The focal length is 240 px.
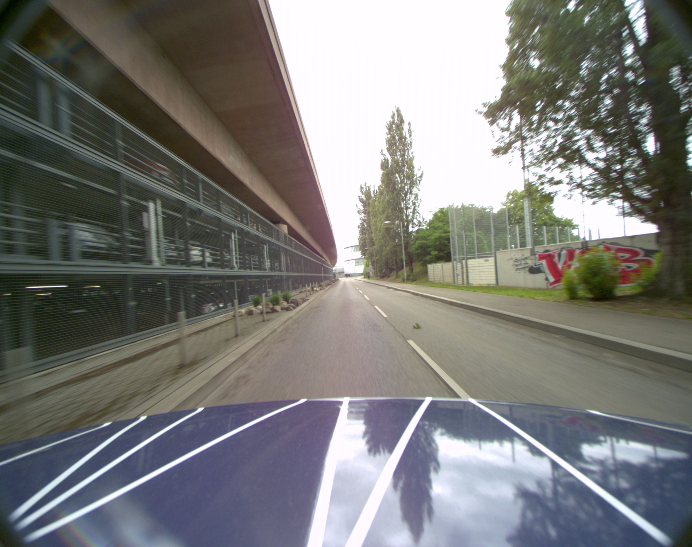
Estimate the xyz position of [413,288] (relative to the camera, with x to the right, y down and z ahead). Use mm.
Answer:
(5869, 1116, 21519)

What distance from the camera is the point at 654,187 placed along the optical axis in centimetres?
707

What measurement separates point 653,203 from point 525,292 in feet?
24.6

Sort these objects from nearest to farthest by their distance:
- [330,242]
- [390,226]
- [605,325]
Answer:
1. [605,325]
2. [390,226]
3. [330,242]

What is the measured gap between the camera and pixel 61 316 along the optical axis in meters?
4.76

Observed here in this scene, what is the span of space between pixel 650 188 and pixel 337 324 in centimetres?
1021

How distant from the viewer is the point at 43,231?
466 cm

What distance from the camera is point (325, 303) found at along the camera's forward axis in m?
14.2

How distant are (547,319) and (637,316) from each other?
2278mm

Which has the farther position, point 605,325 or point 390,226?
point 390,226

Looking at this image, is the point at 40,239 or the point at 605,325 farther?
the point at 605,325

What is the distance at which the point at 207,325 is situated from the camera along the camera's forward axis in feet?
30.0

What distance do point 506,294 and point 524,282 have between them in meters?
3.70

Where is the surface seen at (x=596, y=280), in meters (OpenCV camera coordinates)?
(8.65, 0.14, 8.43)

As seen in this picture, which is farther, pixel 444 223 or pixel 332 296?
pixel 444 223

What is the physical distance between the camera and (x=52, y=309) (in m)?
4.59

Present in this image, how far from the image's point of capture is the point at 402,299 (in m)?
15.1

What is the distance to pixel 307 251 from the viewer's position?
35166 mm

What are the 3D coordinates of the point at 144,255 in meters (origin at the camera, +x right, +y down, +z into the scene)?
(-5.91, -0.59, 7.06)

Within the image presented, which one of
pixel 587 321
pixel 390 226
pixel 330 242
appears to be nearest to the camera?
pixel 587 321

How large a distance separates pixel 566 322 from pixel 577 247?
33.4ft

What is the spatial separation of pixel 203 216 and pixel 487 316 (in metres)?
11.4

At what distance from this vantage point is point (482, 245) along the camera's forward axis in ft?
107
